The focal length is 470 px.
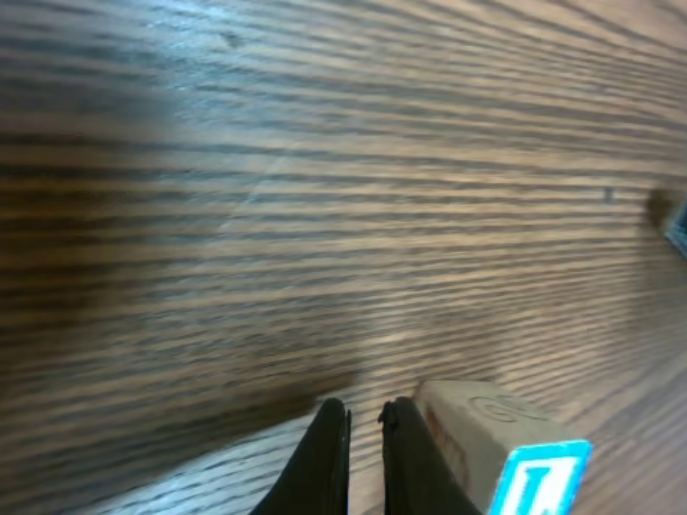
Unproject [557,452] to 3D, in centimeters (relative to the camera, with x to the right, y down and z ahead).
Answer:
(4.6, 4.2, 9.8)

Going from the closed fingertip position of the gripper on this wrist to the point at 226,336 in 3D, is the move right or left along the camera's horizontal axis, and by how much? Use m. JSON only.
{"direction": "left", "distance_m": 0.024}

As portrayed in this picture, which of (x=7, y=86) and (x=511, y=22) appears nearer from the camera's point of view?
(x=7, y=86)

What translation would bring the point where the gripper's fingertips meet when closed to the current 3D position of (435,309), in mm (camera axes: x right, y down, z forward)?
(20, -21, 18)

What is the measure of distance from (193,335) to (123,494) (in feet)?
0.106

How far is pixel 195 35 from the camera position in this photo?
7.3 cm

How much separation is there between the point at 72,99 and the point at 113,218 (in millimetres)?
18

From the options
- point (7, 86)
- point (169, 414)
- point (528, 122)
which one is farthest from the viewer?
point (528, 122)

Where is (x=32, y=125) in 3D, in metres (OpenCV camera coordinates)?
(-0.044, -0.019, 0.066)

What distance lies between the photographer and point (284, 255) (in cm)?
9.0

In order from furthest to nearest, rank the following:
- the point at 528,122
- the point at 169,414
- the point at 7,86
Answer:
the point at 528,122
the point at 169,414
the point at 7,86

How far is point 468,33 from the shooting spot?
0.098 metres

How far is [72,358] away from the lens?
7.6cm

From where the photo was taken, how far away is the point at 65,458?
7.9 centimetres

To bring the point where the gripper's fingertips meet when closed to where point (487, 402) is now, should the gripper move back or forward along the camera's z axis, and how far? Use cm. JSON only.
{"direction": "forward", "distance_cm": 1.8}

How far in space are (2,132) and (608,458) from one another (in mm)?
214

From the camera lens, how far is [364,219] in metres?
0.097

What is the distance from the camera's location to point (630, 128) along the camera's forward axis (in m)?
0.133

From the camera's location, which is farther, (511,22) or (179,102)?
(511,22)

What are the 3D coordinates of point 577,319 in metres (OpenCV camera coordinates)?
(0.074, 0.020, 0.144)

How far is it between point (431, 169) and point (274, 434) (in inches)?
2.61

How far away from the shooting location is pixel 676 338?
0.183 meters

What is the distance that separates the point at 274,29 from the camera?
3.09 inches

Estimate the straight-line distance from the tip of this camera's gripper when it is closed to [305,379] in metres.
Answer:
0.014
